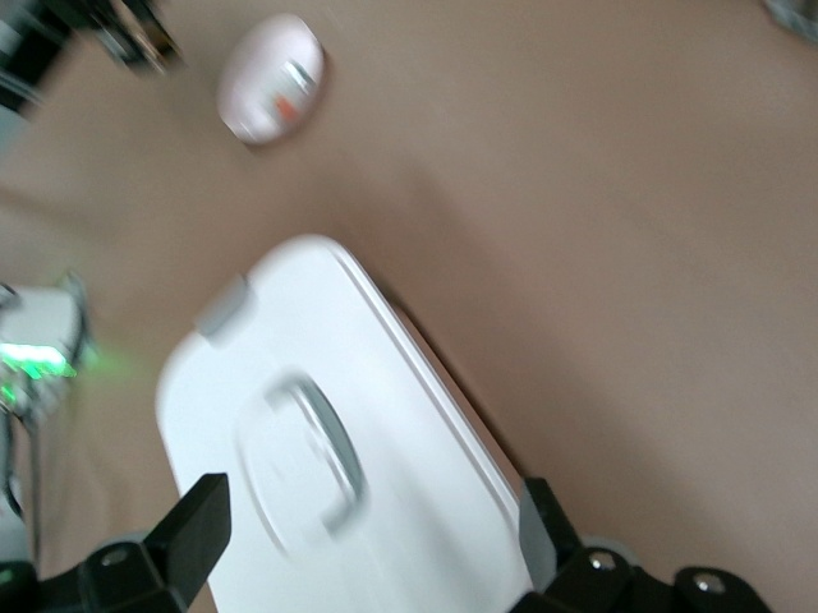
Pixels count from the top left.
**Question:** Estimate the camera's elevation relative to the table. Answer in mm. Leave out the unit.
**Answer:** 442

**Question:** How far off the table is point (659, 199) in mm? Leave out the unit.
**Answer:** 0

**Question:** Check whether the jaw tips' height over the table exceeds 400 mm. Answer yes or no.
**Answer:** no

